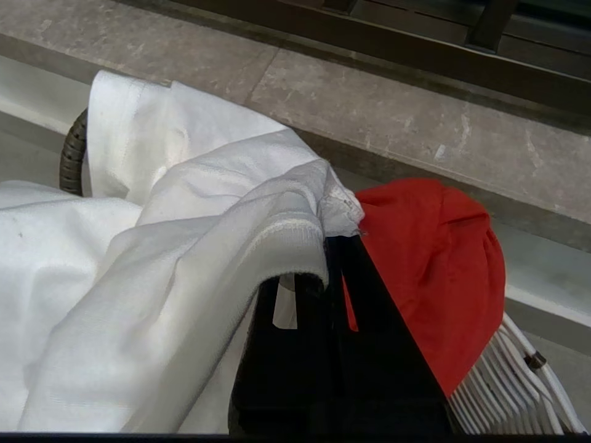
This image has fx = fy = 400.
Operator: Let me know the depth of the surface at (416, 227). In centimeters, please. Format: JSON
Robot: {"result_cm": 19.4}
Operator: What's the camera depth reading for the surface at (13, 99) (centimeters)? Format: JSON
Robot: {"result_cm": 59.6}
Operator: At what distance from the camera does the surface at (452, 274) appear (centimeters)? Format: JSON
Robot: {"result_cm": 19.2}
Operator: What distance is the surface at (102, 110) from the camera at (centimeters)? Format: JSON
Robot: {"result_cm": 21.0}
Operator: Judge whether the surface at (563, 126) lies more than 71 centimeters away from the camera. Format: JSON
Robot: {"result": false}
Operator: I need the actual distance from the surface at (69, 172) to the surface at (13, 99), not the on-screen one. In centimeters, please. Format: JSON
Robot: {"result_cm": 49.7}
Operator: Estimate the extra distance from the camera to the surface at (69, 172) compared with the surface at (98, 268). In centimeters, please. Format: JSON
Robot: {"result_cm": 5.2}
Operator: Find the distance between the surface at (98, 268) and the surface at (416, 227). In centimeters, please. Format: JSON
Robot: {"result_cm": 15.1}
